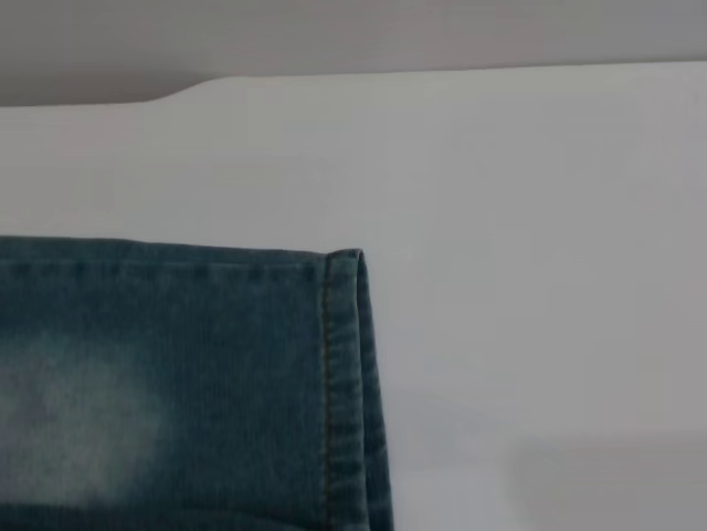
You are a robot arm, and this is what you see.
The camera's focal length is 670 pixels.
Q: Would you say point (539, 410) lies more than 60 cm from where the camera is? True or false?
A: false
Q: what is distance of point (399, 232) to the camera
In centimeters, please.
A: 35.8 cm
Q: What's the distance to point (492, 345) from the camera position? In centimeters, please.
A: 31.4 cm
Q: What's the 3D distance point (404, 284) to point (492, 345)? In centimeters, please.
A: 5.3 cm
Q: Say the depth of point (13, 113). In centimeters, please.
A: 42.0 cm
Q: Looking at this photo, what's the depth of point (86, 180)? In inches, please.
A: 15.2 in
